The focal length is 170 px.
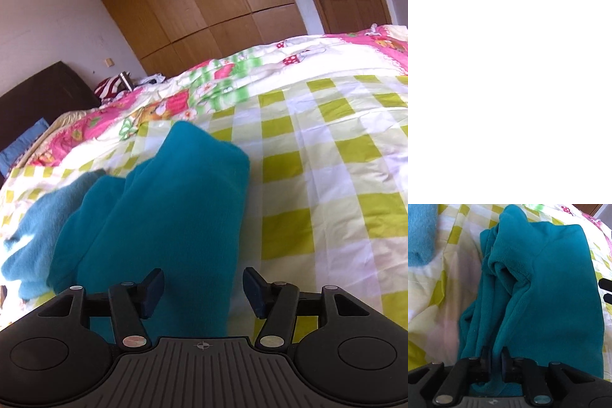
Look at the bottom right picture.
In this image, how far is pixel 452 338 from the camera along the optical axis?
7.00 inches

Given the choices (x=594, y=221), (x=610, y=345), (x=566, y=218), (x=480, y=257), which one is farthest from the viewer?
(x=594, y=221)

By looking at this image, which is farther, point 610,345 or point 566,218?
point 566,218

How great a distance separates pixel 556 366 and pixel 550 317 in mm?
79

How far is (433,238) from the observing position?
0.676 feet

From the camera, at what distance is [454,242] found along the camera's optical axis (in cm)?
23.2

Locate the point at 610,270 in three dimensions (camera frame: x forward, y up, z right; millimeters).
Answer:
(552, 138, 390)

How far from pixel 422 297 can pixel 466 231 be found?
151 millimetres

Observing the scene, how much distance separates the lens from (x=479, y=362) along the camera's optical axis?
99 millimetres

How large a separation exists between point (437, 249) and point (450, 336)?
143mm

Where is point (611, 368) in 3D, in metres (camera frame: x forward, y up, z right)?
(0.287, -0.128, 0.217)

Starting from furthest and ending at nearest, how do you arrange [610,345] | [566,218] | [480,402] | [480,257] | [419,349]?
[566,218], [610,345], [480,257], [419,349], [480,402]

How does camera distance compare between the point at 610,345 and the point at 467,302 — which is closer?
the point at 467,302

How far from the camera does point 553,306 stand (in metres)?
0.170

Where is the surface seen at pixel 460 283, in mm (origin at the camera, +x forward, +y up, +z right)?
(217, 31, -66)

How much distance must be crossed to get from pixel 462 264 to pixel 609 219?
3.029 meters

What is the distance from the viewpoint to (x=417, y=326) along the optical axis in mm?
156

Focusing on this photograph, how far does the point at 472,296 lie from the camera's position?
220 millimetres

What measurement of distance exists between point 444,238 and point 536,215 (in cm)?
37.5

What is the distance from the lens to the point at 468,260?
0.239 meters

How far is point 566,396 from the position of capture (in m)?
0.060

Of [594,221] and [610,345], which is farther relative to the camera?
[594,221]

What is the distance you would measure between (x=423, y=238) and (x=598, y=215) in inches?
131.29
